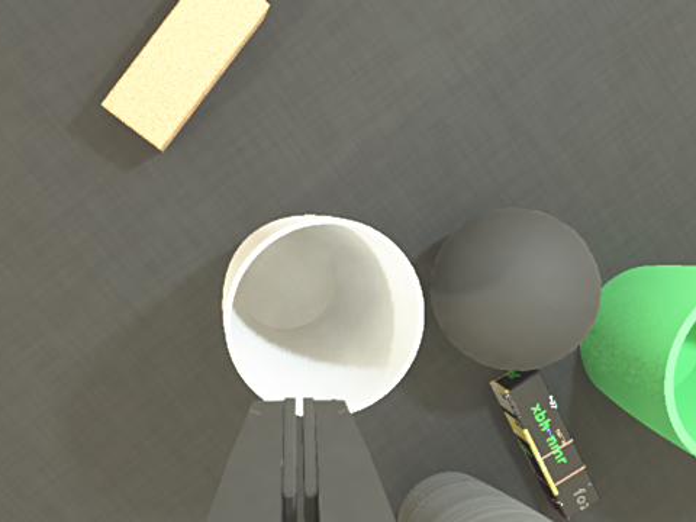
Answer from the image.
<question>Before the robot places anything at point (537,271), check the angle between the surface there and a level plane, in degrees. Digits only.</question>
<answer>23</answer>
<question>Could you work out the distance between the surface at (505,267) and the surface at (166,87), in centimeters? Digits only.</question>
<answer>15.1</answer>
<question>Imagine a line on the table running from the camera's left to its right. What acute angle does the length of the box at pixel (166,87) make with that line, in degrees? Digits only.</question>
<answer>52</answer>
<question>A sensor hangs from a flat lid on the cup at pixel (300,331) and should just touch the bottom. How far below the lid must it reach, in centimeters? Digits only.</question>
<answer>9.2</answer>
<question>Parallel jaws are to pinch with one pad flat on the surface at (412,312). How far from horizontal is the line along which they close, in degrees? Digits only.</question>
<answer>2</answer>
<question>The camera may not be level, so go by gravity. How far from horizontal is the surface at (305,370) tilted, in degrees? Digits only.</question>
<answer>86</answer>
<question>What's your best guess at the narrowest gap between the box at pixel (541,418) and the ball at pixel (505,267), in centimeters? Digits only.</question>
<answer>1.9</answer>
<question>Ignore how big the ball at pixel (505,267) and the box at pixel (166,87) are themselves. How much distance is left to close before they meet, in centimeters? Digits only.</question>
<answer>12.0</answer>
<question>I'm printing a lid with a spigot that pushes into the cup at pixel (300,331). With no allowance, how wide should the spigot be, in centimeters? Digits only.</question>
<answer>6.3</answer>
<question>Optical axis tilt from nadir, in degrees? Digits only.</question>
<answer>15</answer>
